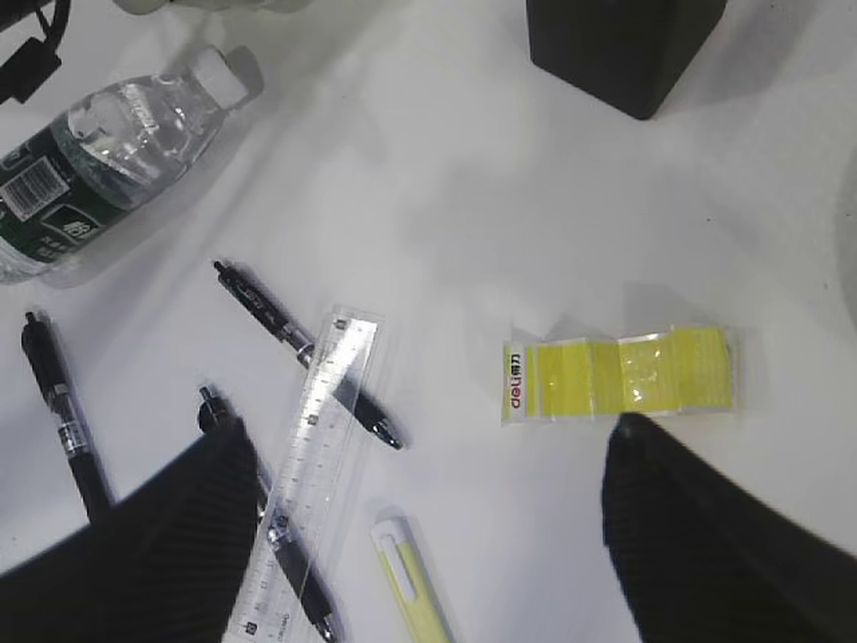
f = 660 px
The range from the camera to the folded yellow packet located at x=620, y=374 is 31.4 cm.
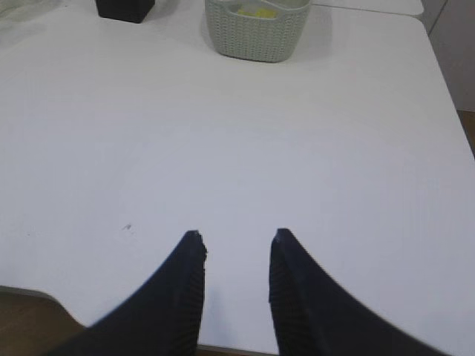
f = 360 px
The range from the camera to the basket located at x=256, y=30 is 50.5 cm.
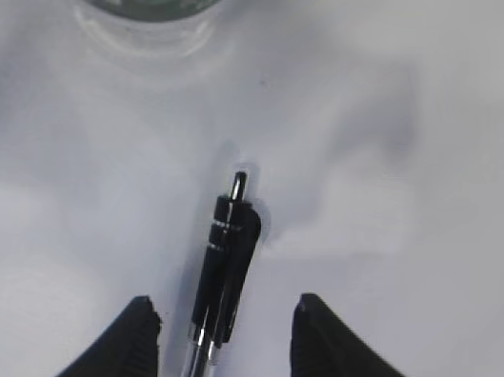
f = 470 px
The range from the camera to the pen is 15.5 cm.
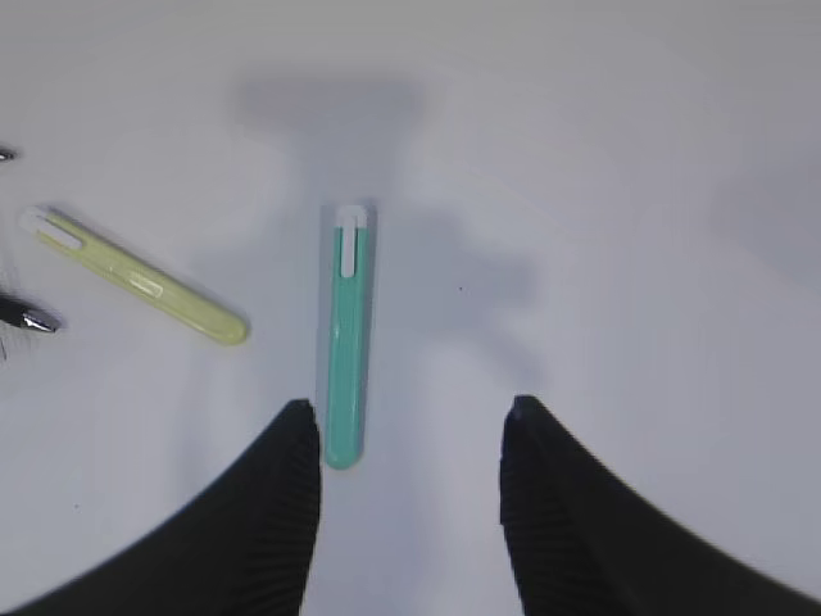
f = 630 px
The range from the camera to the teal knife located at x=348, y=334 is 29.9 cm.
